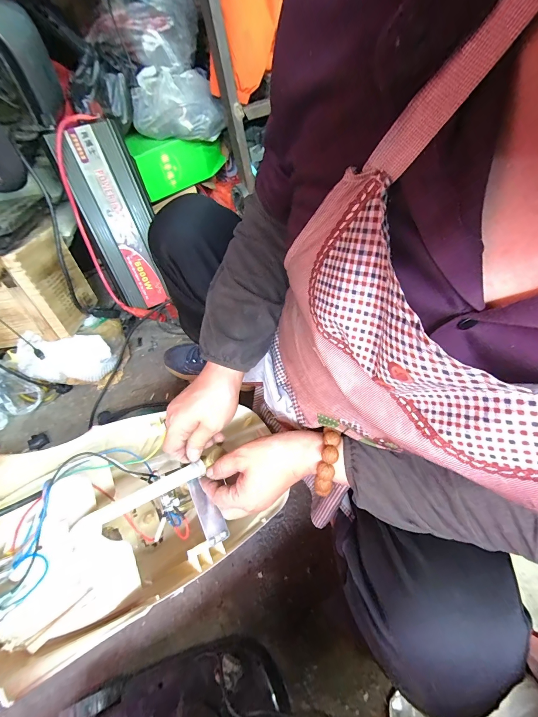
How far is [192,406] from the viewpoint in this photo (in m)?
0.356

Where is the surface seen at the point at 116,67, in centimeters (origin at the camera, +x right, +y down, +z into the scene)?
(-38.7, -74.2, 75.6)

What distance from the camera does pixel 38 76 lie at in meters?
0.735

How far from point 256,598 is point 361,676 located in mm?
232

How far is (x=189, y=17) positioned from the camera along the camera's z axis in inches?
31.24

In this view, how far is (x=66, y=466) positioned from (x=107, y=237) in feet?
2.042

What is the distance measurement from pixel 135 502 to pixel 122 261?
0.663 m

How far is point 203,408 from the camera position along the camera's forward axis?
0.358m

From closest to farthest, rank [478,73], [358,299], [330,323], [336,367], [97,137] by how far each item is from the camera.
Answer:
[478,73]
[358,299]
[330,323]
[336,367]
[97,137]

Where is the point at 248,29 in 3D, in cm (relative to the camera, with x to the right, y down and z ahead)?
(-4.9, -78.9, 71.3)

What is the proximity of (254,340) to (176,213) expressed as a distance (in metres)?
0.223

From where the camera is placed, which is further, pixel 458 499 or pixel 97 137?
pixel 97 137

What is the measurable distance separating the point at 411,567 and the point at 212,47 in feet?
3.452

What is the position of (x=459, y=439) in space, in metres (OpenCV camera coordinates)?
(0.122, 0.052, 0.191)

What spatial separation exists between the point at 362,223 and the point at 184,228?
31.9 centimetres

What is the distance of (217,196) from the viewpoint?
1085mm

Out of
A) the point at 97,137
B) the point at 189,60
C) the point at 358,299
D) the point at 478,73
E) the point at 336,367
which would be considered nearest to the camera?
the point at 478,73

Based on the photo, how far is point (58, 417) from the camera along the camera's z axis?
806 millimetres

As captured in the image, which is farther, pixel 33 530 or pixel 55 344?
pixel 55 344

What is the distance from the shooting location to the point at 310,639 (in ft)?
1.927

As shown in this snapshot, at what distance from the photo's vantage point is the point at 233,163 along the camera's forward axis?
1.027 metres

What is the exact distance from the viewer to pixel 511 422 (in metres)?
0.169

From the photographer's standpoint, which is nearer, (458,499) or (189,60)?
(458,499)
